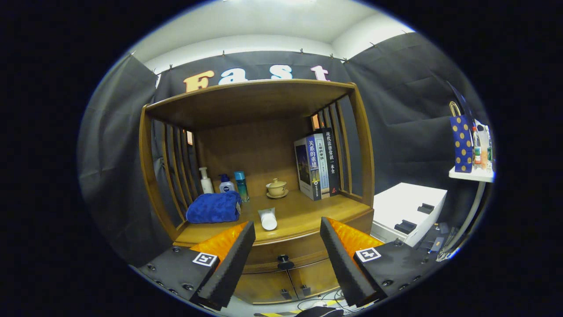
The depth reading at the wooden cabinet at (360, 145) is 35.8 centimetres.
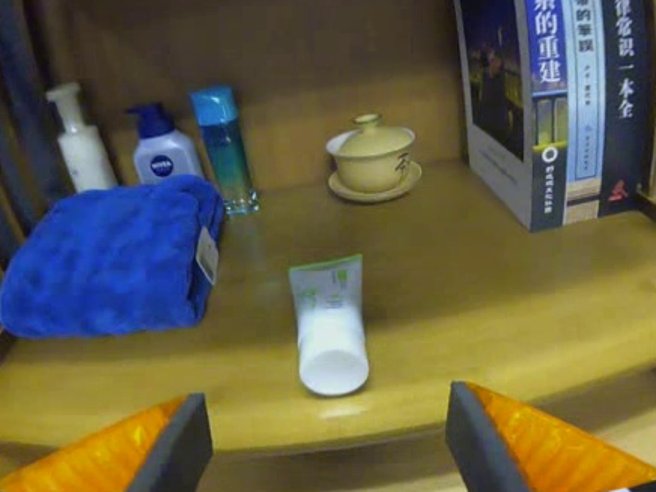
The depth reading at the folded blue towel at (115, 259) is 34.9 centimetres.
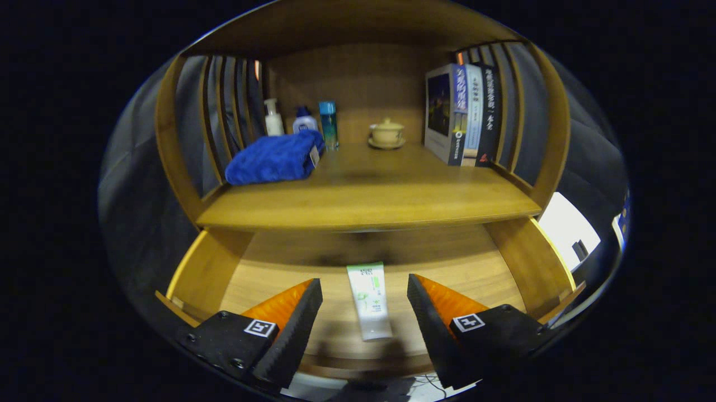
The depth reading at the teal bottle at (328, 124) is 40.6 centimetres.
